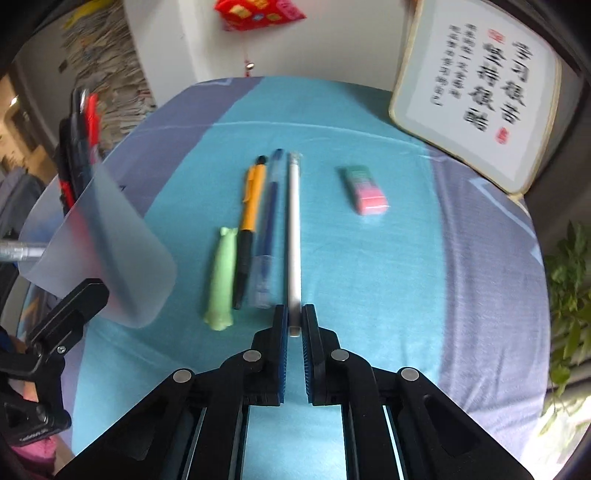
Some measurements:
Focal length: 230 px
Pixel (420, 345) lies at roughly 0.115 m from the camera.
The distance of pixel (170, 184) from pixel (420, 345) is about 0.242 m.
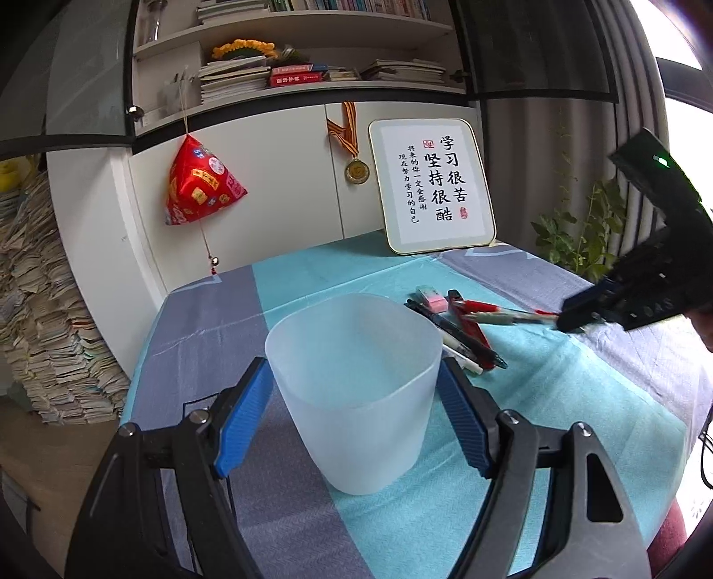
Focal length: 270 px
Pixel (586, 377) lies at roughly 0.163 m from the camera.
The distance of pixel (149, 248) from pixel (535, 331) is about 0.789 m.
